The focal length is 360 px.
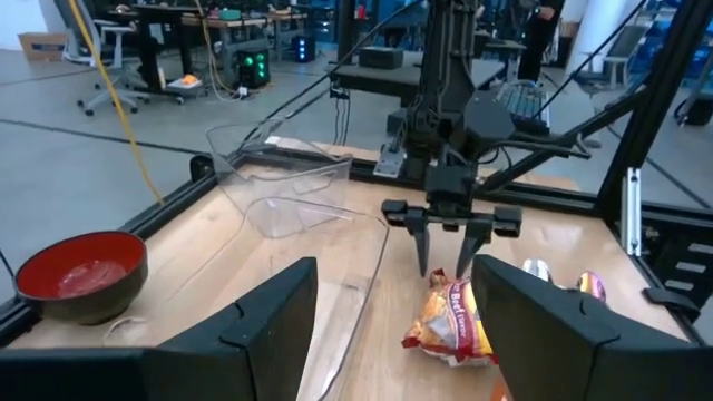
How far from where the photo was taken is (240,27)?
14.594 feet

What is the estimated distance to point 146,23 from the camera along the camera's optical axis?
11.785 feet

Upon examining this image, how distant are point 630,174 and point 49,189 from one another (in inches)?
112.66

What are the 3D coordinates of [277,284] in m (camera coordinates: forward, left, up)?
(0.084, 0.019, -0.019)

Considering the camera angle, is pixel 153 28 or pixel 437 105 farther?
pixel 153 28

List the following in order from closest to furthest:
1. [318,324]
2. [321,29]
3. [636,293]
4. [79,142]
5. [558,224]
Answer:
[318,324], [636,293], [558,224], [79,142], [321,29]

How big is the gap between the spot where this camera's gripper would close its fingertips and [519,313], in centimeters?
4.0

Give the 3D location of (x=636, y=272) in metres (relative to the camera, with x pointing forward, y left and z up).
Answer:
(0.534, -0.415, -0.102)

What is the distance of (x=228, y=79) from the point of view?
174.58 inches

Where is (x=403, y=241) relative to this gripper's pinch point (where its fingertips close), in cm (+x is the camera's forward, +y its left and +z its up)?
(45.6, -5.9, -3.9)

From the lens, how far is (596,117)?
1.984 ft

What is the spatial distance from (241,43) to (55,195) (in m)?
3.11

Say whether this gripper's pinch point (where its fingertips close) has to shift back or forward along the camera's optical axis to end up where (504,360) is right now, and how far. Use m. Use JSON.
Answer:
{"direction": "back", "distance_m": 0.022}

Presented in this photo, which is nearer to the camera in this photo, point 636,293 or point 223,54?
point 636,293

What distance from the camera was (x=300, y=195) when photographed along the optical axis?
546 mm

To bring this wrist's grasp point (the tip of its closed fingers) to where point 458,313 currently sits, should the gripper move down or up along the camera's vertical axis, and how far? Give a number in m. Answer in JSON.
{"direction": "down", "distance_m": 0.092}

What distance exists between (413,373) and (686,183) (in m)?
3.68

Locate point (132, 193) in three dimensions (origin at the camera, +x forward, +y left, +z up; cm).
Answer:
(224.3, 142.4, 6.7)

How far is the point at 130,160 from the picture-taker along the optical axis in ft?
8.65

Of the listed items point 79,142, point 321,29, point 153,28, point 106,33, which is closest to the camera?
point 79,142

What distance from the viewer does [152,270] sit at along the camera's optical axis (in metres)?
0.47

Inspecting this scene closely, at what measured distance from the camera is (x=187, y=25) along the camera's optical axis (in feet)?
12.92

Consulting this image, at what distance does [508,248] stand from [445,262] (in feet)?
0.38

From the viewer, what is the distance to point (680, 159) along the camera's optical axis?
3.39 meters

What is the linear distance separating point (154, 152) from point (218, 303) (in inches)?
111.46

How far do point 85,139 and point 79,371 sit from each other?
12.049 ft
